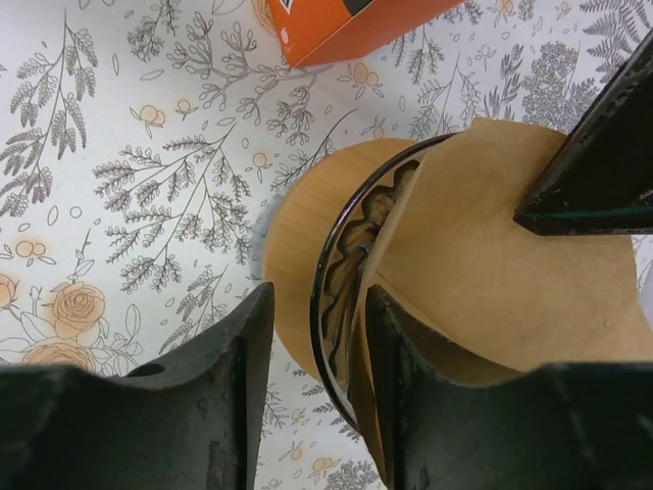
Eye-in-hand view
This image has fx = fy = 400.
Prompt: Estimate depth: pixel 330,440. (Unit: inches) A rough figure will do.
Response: 12 inches.

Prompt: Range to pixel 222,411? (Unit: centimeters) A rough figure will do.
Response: The camera is 7 centimeters from pixel 222,411.

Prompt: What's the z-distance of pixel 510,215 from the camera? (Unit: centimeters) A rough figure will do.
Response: The camera is 14 centimeters from pixel 510,215.

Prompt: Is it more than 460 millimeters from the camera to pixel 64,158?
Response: no

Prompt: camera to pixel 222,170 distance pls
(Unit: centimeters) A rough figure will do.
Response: I'd estimate 25 centimeters.

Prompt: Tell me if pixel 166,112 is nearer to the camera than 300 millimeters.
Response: yes

